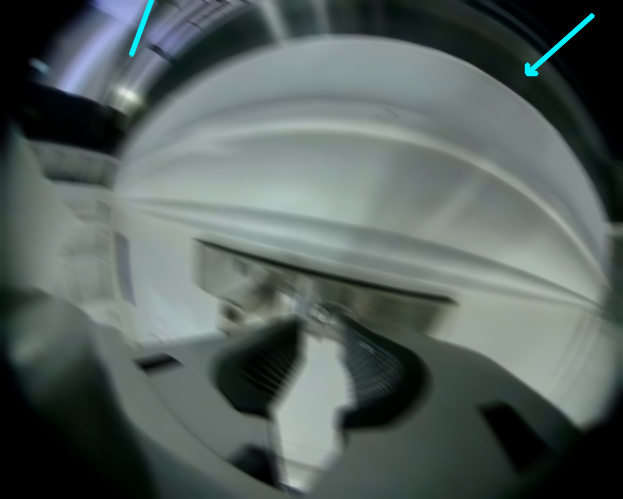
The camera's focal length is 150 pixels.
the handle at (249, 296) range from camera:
119 millimeters
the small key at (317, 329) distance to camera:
140 millimeters
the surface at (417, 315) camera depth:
112 millimeters
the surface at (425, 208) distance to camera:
77 millimeters
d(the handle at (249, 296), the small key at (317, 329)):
76 millimeters
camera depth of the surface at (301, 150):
87 millimeters
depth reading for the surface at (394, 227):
89 millimeters
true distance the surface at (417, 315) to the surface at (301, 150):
165 millimeters
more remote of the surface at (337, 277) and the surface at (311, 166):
the surface at (337, 277)
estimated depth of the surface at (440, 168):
66 millimeters
